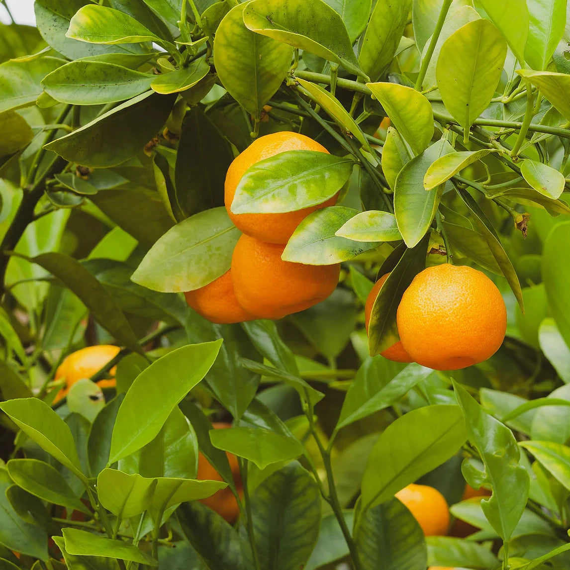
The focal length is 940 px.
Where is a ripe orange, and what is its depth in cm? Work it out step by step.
Position in the image: (269, 221)
Opposite edges: (262, 240), (277, 133)
Size in the image = √((277 − 262)² + (240 − 133)²) = 108 px
Physical size ≈ 5.6 cm
Distance from the camera = focal length × physical size ÷ size in the image = 940 × 5.6 ÷ 108 = 48.7 cm
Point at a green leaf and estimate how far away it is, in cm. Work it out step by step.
Position in the image: (495, 465)
Opposite edges: (455, 382), (510, 536)
Size in the image = √((510 − 455)² + (536 − 382)²) = 164 px
Physical size ≈ 9.7 cm
Distance from the camera = focal length × physical size ÷ size in the image = 940 × 9.7 ÷ 164 = 55.6 cm
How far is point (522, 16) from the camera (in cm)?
44.5
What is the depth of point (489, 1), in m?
0.446
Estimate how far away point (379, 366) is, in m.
0.663
